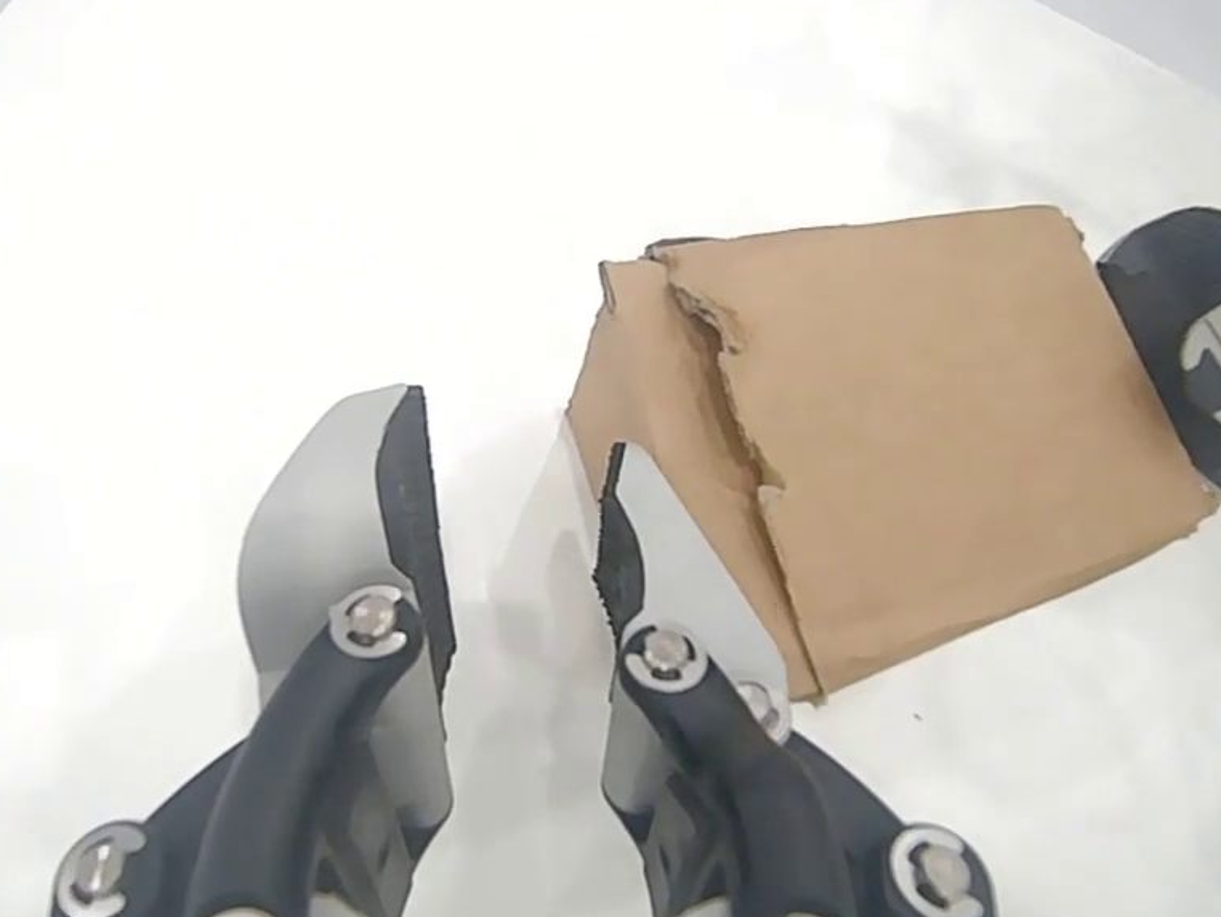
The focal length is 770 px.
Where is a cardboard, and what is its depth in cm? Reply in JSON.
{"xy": [917, 428], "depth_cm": 12.9}
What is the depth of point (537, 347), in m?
0.215
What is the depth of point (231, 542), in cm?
18.4
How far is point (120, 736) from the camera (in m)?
0.167
